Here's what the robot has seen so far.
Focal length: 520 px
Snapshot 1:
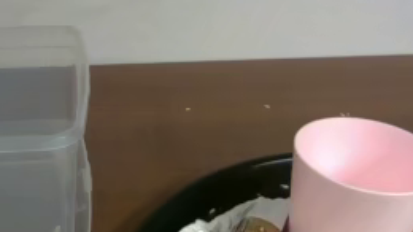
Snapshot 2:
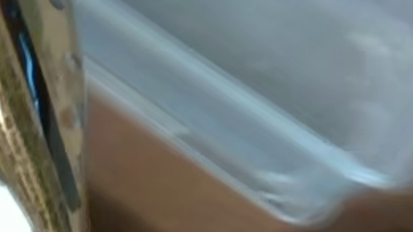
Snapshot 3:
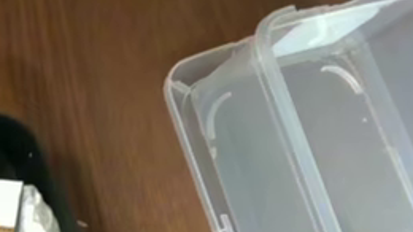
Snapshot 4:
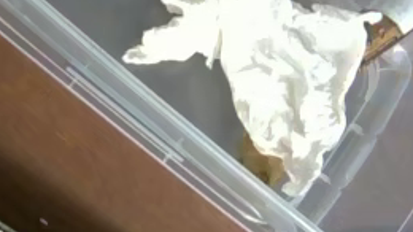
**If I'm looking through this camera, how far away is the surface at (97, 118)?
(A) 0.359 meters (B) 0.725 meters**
A

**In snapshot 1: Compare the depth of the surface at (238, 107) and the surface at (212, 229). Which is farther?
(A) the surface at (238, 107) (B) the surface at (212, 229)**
A

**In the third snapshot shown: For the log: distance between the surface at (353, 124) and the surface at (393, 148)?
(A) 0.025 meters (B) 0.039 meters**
B

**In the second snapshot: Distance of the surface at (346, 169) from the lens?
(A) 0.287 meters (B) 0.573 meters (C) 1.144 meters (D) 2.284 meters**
A

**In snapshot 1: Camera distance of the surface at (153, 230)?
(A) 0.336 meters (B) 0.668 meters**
A

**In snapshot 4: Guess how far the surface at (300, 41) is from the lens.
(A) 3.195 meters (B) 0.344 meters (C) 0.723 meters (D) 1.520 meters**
B

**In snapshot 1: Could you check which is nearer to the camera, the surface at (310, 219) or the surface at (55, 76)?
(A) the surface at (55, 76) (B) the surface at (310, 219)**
B

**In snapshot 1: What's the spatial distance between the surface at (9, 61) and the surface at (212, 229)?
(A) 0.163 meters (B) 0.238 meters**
B

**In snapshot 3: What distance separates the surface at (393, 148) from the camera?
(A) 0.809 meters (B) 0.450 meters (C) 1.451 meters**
B

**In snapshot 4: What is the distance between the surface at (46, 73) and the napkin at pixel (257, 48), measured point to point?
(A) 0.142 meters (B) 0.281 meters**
A

